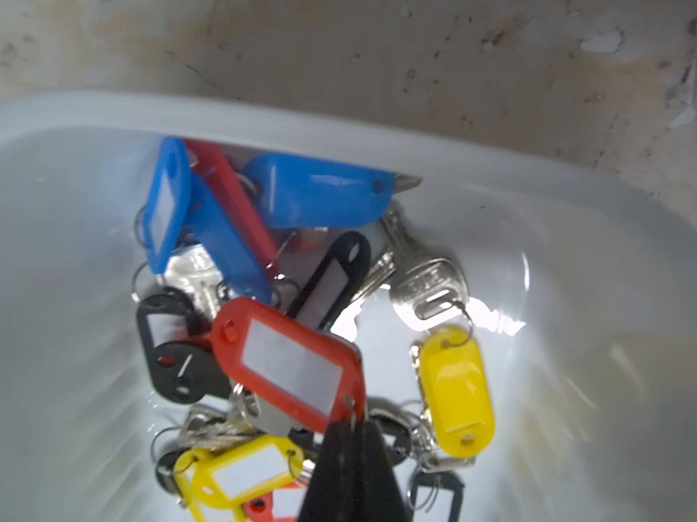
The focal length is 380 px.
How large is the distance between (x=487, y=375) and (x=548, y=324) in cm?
2.8

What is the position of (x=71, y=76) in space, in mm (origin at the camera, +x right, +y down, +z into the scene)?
(-91, -57, 118)

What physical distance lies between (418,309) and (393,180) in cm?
4.6

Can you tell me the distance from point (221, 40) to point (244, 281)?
2.74 inches

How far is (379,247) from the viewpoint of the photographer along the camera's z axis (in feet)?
0.42

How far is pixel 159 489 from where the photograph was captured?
0.18 m

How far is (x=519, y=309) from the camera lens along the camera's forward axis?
0.443 feet

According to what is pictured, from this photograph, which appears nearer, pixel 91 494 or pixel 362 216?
pixel 362 216

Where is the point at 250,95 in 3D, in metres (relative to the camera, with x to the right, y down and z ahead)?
(-0.031, -0.049, 0.116)

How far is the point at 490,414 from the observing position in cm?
14.5

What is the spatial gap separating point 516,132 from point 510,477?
4.93 inches

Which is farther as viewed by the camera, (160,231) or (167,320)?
(167,320)

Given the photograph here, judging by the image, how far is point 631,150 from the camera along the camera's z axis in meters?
0.11

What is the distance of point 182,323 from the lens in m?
0.14

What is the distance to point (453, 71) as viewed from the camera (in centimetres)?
11.0

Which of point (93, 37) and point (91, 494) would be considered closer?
point (93, 37)

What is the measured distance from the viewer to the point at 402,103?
11.4cm
